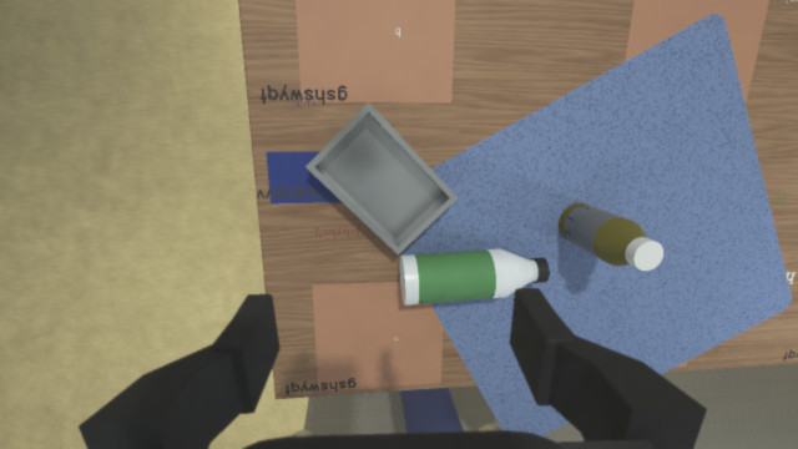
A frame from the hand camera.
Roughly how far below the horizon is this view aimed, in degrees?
73

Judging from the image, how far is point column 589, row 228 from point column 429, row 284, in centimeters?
18.6

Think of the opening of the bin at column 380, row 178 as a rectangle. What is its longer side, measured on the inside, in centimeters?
12.6

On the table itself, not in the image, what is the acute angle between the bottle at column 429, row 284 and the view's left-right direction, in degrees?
2

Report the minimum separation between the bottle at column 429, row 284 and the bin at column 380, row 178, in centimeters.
0.7

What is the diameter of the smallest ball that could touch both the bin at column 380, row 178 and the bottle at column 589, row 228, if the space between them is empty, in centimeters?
14.5

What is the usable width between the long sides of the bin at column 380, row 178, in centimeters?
7.9

